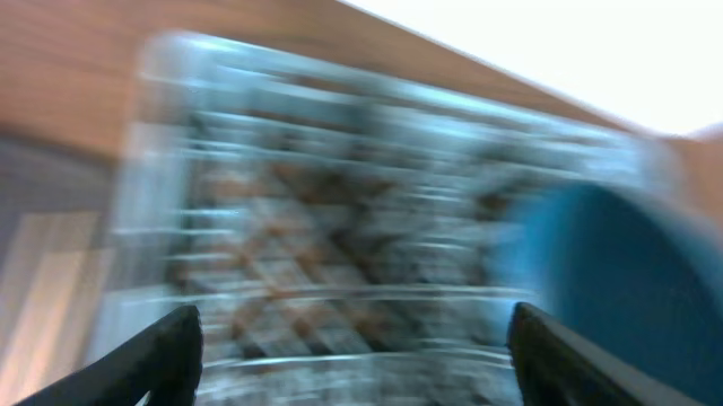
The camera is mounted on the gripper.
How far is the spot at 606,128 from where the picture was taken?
~0.530 m
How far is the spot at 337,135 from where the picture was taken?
~0.350 m
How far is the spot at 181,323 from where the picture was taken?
~0.083 m
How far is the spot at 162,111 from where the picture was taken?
~0.320 m
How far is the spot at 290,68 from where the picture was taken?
~0.267 m
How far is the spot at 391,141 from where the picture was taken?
~0.361 m
